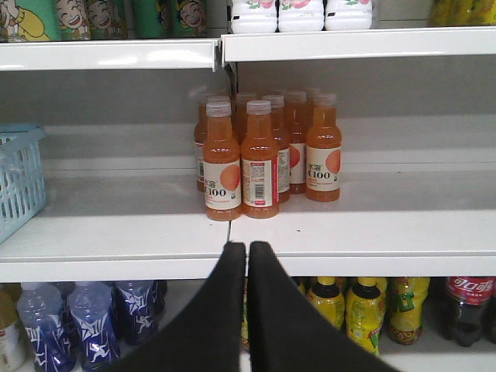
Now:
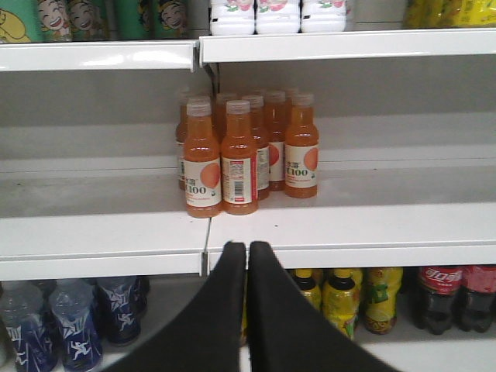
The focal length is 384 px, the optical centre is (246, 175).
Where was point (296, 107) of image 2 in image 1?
[318, 107]
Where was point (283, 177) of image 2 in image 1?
[304, 179]
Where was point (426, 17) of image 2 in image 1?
[454, 14]
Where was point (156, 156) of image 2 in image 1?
[175, 157]
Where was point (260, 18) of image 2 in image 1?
[282, 15]
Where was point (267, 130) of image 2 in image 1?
[288, 131]
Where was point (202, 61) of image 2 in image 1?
[224, 60]
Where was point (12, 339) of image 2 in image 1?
[31, 339]
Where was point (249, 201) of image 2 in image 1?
[270, 204]
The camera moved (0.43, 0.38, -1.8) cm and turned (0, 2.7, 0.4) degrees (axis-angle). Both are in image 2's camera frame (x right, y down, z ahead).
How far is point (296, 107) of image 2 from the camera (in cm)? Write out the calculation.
In image 1: (318, 107)
Lens distortion: small
Corrected for the turn = (318, 107) rotated by (0, -2.7, -0.4) degrees = (299, 107)
Disparity in x = 299 − 296 = 3 px, too small to triangulate
Depth ≈ 70.0 cm
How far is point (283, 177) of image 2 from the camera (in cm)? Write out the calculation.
In image 1: (304, 179)
Lens distortion: small
Corrected for the turn = (304, 179) rotated by (0, -2.7, -0.4) degrees = (286, 179)
Disparity in x = 286 − 283 = 3 px, too small to triangulate
Depth ≈ 77.1 cm
